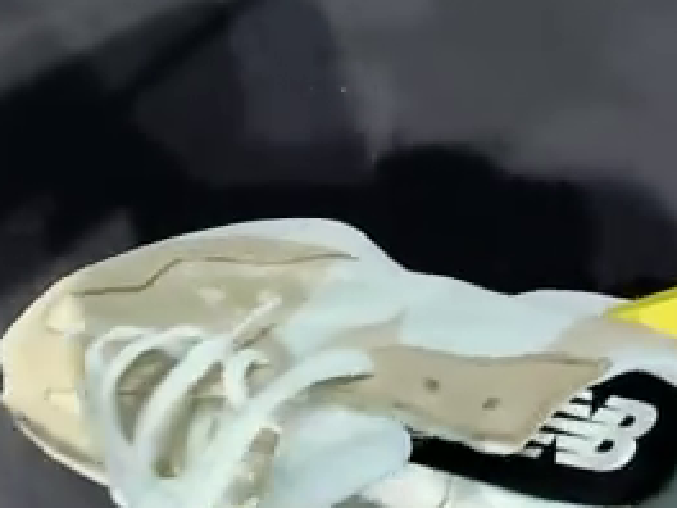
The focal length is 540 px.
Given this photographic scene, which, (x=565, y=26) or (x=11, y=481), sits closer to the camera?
(x=565, y=26)

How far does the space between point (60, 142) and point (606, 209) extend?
9.58 inches

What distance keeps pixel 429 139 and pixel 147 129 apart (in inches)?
4.67

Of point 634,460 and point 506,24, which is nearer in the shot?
point 634,460

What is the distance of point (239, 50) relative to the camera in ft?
0.710

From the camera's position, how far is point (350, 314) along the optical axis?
15.0 cm

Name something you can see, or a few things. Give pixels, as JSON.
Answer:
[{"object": "floppy tongue", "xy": [309, 452]}]

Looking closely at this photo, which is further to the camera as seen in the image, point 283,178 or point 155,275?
point 283,178

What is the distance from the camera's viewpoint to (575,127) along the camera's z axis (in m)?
0.211

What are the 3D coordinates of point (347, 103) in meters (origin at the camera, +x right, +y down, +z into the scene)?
(0.005, -0.061, 0.215)

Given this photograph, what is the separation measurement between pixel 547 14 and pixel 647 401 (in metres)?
0.161

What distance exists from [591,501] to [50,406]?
0.203 meters

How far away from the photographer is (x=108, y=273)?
0.568 feet

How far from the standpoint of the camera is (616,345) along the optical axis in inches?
5.31

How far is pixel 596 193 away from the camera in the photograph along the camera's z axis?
0.695ft

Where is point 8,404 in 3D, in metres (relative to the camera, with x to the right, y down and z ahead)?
(-0.120, 0.054, 0.167)

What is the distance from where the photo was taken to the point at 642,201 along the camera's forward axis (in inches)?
8.30

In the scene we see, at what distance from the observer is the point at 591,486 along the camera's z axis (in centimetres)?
17.7
